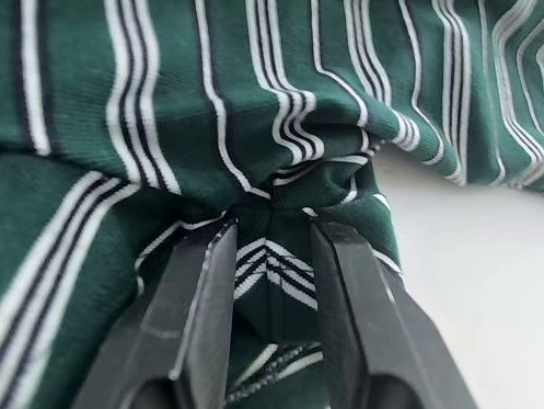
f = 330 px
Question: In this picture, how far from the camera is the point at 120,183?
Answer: Roughly 7.4 cm.

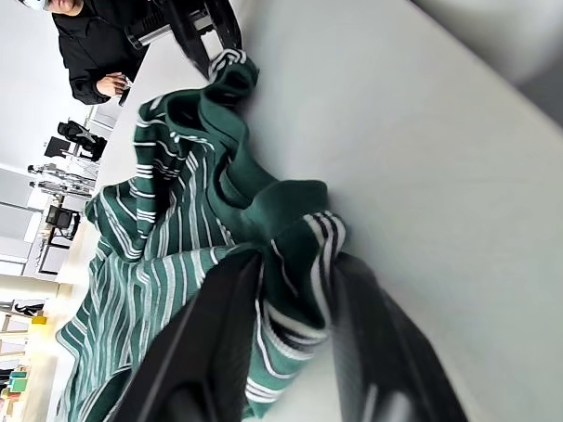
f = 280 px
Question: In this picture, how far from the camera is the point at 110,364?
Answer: Roughly 23.0 cm.

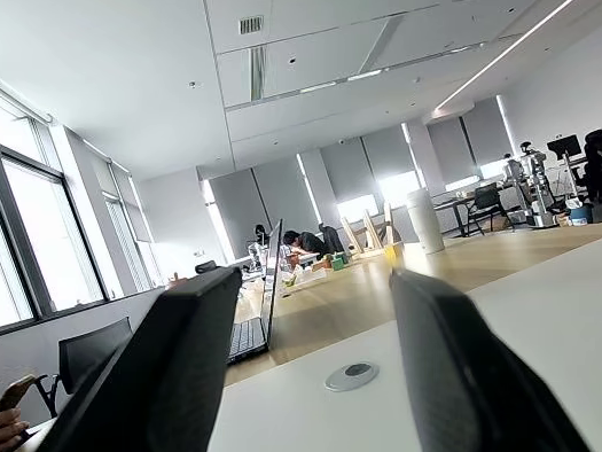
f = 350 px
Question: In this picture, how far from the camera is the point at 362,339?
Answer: Roughly 42.4 cm.

